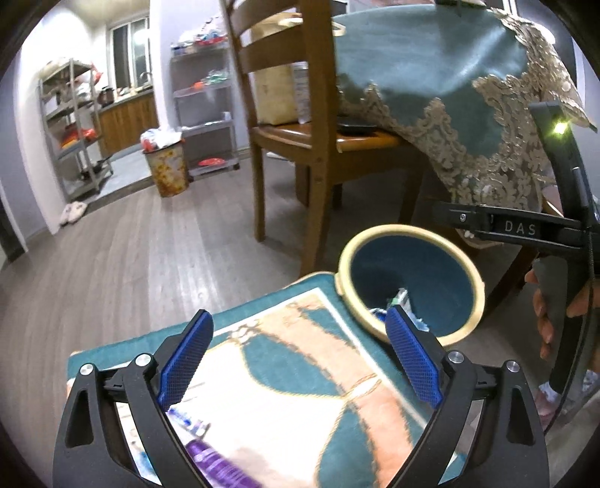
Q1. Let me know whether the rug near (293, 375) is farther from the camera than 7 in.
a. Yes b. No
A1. a

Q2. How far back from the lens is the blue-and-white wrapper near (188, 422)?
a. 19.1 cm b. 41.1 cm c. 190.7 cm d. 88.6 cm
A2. a

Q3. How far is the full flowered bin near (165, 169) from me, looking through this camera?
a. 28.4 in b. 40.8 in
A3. b

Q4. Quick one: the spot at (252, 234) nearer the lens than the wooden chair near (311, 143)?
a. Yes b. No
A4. b

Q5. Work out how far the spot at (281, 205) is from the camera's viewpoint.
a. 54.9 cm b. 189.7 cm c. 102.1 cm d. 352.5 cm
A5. c

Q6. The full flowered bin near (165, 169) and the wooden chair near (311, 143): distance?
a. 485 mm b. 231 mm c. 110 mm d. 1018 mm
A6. d

